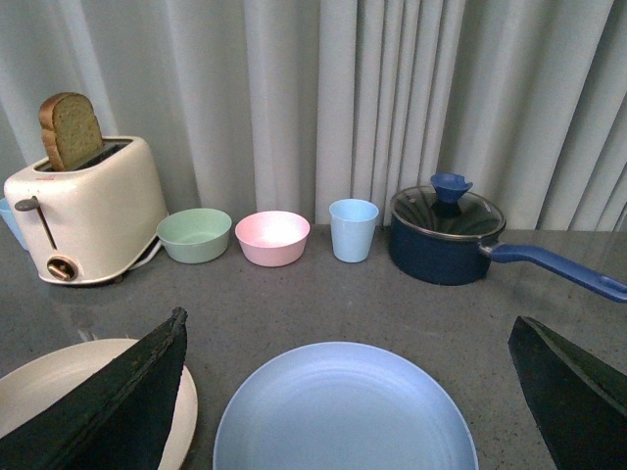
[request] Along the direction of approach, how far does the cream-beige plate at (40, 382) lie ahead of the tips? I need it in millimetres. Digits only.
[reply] 189
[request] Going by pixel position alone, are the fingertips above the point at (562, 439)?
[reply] yes
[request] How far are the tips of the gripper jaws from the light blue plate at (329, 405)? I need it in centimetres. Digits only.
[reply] 31.9
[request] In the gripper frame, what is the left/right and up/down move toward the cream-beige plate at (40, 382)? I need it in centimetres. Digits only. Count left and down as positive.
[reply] [28.5, 25.1]
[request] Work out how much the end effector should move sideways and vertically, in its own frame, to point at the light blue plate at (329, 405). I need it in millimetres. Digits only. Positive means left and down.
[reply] [-7, 266]
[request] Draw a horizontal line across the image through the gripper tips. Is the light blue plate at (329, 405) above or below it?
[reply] below
